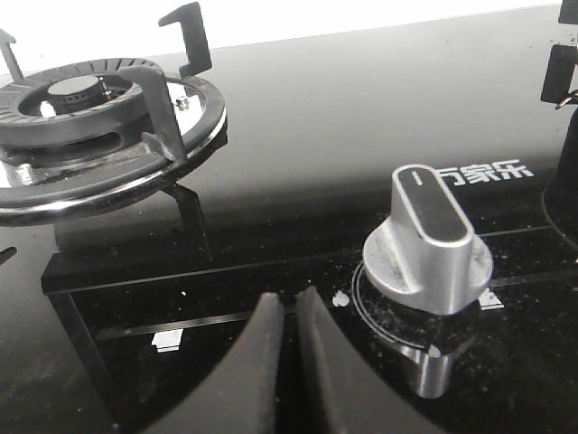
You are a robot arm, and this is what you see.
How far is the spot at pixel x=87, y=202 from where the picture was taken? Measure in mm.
Around 242 mm.
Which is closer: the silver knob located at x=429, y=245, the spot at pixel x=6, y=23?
The silver knob located at x=429, y=245.
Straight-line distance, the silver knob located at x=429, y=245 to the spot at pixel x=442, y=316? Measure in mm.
Around 36 mm.
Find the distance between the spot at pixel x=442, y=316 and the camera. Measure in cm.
Around 15.0 cm.
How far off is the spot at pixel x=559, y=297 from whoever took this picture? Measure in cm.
Around 15.7 cm.
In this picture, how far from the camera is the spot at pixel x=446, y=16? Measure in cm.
Around 55.4 cm.
